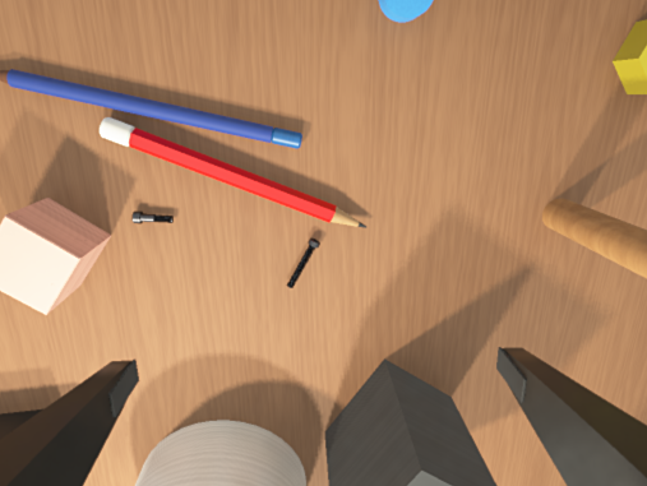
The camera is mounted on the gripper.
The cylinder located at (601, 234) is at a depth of 18.4 cm.
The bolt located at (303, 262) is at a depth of 22.4 cm.
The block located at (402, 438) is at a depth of 19.8 cm.
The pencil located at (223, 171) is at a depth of 20.2 cm.
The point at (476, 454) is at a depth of 21.8 cm.
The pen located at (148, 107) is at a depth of 19.2 cm.
